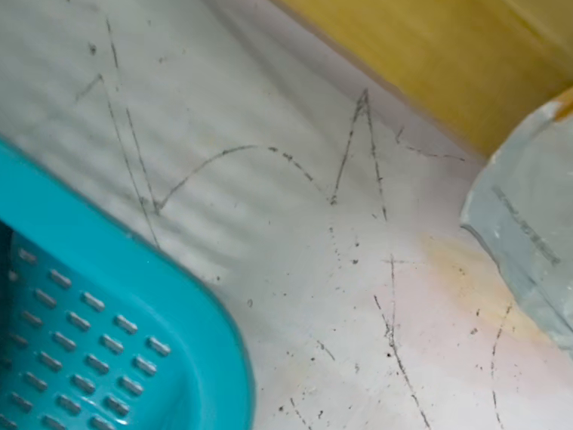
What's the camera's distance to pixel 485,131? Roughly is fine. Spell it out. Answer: One hundred ninety millimetres
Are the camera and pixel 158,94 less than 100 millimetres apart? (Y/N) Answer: N
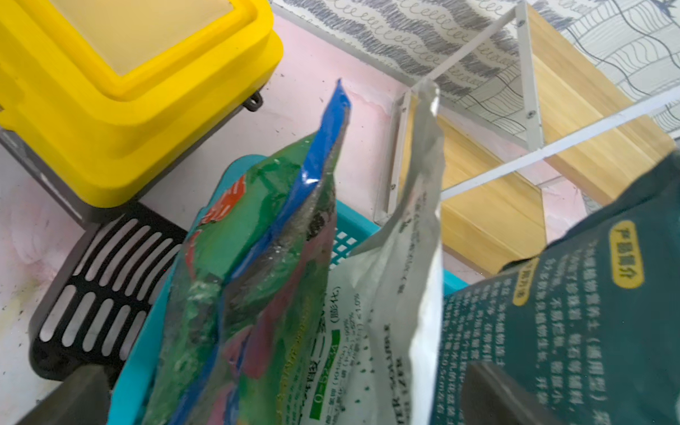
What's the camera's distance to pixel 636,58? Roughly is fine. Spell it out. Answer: Six hundred thirty-five millimetres
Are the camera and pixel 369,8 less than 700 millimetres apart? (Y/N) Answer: Y
